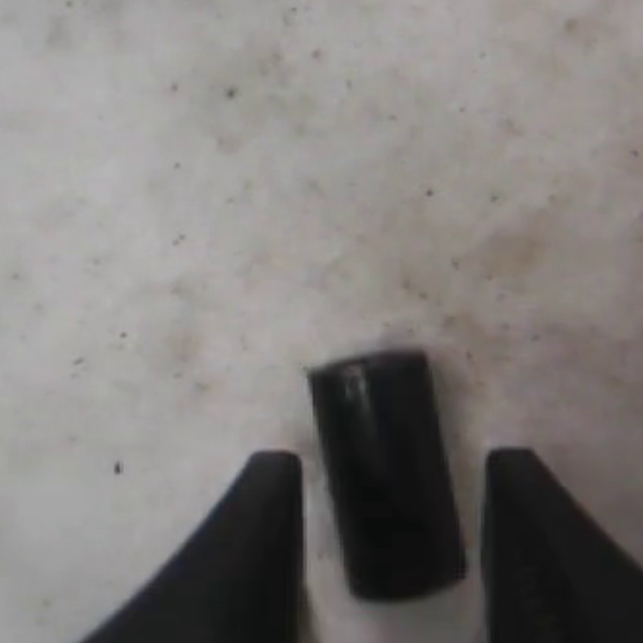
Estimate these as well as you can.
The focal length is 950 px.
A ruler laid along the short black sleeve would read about 3.5 cm.
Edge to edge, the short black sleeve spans 1.8 cm.
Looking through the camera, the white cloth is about 14.4 cm away.
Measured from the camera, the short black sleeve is 13.3 cm away.
